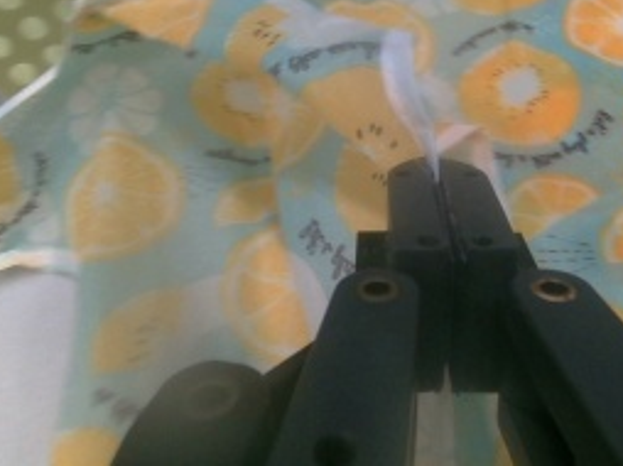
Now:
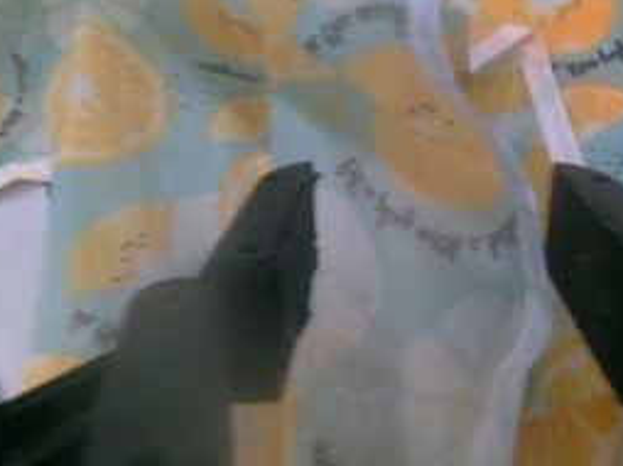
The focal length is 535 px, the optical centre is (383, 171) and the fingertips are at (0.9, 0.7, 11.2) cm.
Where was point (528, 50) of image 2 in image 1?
[476, 146]
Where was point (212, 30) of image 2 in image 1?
[218, 120]
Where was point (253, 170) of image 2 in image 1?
[254, 251]
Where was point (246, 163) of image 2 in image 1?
[247, 245]
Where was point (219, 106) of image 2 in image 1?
[224, 192]
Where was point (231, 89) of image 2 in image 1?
[235, 175]
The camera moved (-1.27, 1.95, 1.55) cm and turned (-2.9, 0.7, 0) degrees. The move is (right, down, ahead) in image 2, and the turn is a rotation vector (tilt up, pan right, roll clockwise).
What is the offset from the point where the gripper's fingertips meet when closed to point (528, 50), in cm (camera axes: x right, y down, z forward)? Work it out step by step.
In image 1: (476, 146)
Lens distortion: small
Corrected for the turn = (476, 146) rotated by (2.9, -0.7, 0) degrees = (470, 119)
Parallax in y = 119 − 50 = 69 px
Pixels from centre = 119 − 171 = -52 px
Depth = (focal length × move down − pixels from centre × move ahead) ÷ parallax = (535 × 1.95 − (-52) × 1.55) ÷ 69 = (1043.25 − (-80.6)) ÷ 69 = 1123.85 ÷ 69 = 16.3 cm
Right of the camera = (x − centre x) × depth ÷ focal length = (528 − 383) × 16.3 ÷ 535 = 4.4 cm
Down from the camera = (y − centre y) × depth ÷ focal length = (50 − 171) × 16.3 ÷ 535 = -3.7 cm
From the fingertips = (right, down, depth) − fingertips = (4.4, -3.7, 16.3) − (0.9, 0.7, 11.2) = (3.5, -4.4, 5.1) cm
Between the fingers? no
